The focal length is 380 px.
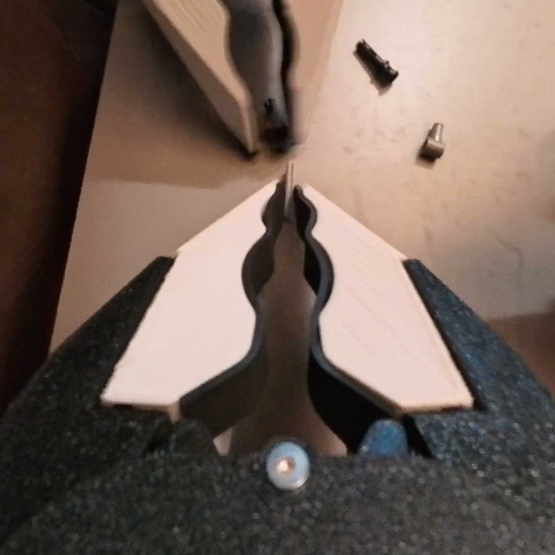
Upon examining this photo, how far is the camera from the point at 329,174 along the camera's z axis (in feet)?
0.51

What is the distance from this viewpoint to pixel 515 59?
0.536 feet

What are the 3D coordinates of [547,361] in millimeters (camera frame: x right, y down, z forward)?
(108, 31, 152)

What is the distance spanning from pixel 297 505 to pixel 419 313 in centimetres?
4.3

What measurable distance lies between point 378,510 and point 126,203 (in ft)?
0.45

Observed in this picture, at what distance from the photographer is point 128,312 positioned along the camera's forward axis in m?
0.08

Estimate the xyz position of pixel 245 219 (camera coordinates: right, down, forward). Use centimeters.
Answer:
(-0.9, -1.8, 11.0)

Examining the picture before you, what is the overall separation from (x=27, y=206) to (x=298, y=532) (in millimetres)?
146

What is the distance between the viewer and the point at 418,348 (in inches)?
2.93

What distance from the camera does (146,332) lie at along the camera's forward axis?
0.08 metres

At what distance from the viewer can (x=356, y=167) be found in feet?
0.52

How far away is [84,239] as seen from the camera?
0.499 ft

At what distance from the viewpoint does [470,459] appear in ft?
0.20

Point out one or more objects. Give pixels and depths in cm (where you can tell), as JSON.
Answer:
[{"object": "black pin", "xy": [376, 66], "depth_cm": 15.7}, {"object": "thin grey rod", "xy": [287, 186]}]
